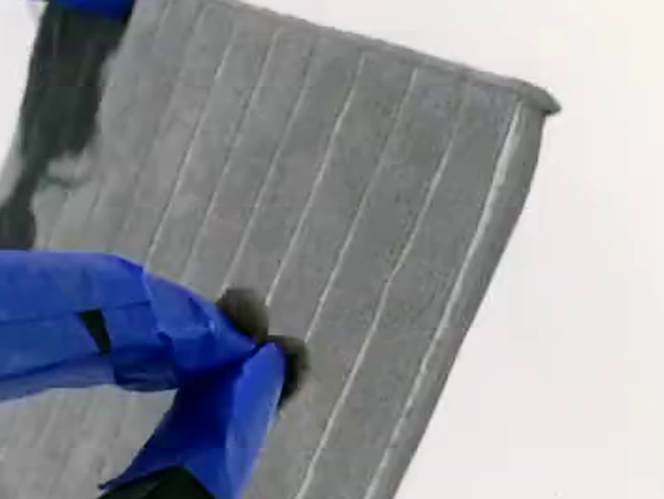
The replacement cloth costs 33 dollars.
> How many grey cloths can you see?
I can see one grey cloth.
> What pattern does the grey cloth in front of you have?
Thin pale stripes
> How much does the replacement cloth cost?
The replacement cloth costs 33 dollars.
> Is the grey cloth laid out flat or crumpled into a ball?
The grey cloth is laid out mostly flat.
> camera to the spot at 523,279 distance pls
Maybe 0.250 m.
